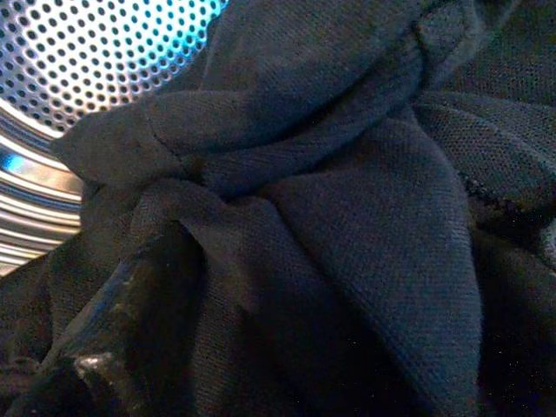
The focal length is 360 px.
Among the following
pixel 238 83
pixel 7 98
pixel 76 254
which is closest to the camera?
pixel 238 83

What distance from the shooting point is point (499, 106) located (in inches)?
3.58

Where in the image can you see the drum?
[95,61]

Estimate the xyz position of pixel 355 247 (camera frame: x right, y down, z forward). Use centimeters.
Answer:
(1.3, 0.7, 6.0)

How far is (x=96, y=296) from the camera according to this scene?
64mm

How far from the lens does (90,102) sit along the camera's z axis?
0.402m

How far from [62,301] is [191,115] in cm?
6.6

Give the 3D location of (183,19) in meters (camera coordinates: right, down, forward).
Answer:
(-0.112, -0.216, 0.405)

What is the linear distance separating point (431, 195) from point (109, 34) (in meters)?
0.426

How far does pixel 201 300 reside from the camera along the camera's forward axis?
83 millimetres

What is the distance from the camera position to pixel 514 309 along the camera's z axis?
65mm

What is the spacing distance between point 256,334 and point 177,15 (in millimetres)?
423

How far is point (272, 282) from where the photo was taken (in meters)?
0.070

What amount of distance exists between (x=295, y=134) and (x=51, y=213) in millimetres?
408

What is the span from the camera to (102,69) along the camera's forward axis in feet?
1.284

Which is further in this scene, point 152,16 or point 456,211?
point 152,16

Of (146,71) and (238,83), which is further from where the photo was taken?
(146,71)

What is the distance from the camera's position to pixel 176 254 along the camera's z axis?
78 mm
